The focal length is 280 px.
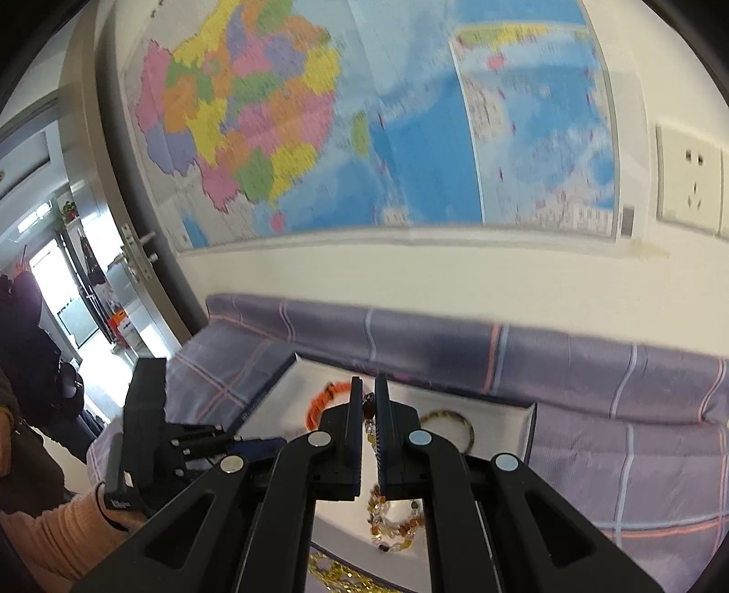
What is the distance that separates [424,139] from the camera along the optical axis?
21.3 centimetres

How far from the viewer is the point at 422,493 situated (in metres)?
0.065

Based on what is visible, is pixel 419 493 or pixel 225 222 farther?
pixel 225 222

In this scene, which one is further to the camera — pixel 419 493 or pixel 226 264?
pixel 226 264

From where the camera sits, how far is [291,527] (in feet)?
0.144

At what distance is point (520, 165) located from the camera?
7.30 inches

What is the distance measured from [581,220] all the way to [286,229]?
36.2cm

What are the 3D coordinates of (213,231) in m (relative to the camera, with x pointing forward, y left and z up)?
(0.481, 0.306, 0.168)

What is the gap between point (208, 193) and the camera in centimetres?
41.6

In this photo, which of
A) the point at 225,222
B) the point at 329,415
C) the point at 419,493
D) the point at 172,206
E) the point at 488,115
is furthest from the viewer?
the point at 172,206

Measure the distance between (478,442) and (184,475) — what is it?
254mm

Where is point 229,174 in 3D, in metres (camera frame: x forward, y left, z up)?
(0.359, 0.213, 0.220)

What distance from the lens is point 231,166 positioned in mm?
346

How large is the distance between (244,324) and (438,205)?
1.488ft

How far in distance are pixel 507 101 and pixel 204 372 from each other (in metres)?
0.547

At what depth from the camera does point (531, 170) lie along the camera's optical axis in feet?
0.600

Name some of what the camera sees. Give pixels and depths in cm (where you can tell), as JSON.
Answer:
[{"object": "doorway", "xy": [91, 292]}, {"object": "map", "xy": [365, 114], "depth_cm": 22.0}]

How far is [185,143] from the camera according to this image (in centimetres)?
36.2
